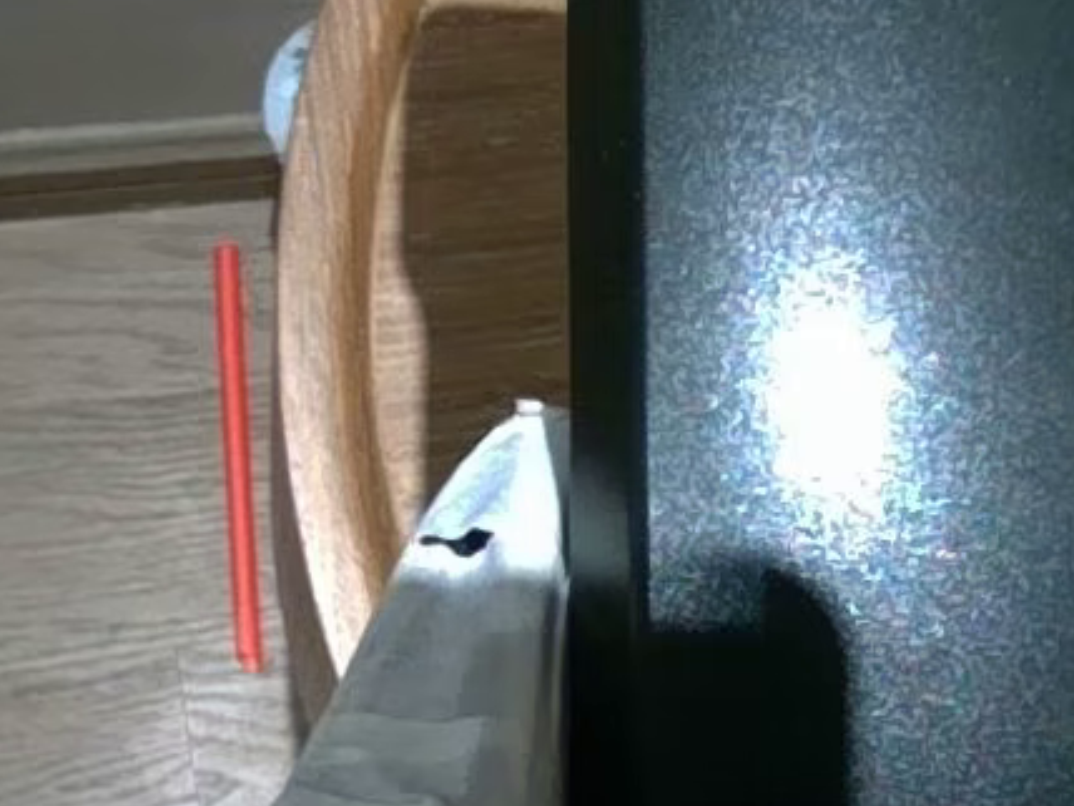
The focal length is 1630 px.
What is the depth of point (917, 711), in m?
0.090
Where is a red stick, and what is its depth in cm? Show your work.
Location: (229, 259)
Edge pixels: (225, 242), (250, 670)
Apparent size = √((250 - 225)² + (670 - 242)²) = 429 px
Physical size ≈ 23.8 cm
Distance from the camera = focal length · physical size / apparent size = 1630 · 23.8 / 429 = 90.4 cm
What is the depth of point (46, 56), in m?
0.716
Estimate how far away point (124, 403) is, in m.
0.847
